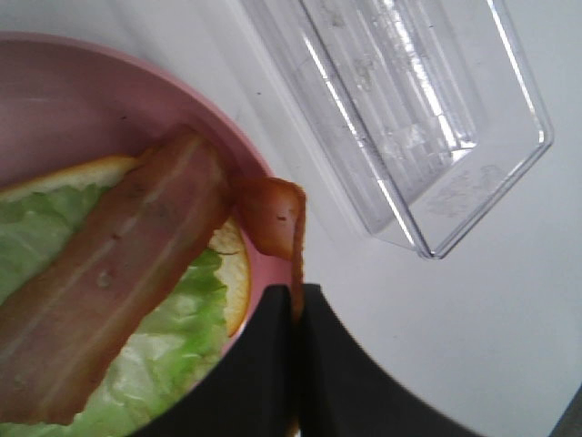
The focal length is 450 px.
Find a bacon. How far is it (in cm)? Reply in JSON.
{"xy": [71, 318], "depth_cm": 17.0}
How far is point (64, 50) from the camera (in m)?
0.17
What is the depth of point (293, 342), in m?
0.10
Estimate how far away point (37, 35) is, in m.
0.16
